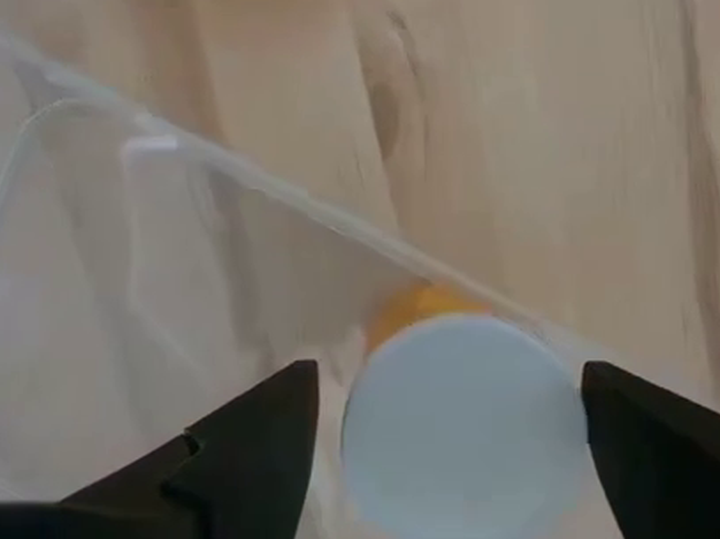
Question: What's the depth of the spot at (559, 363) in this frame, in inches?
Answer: Seen from the camera, the spot at (559, 363) lies at a depth of 4.1 inches.

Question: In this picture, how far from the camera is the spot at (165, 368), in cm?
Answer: The depth of the spot at (165, 368) is 17.6 centimeters.

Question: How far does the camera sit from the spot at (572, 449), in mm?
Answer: The spot at (572, 449) sits 104 millimeters from the camera.

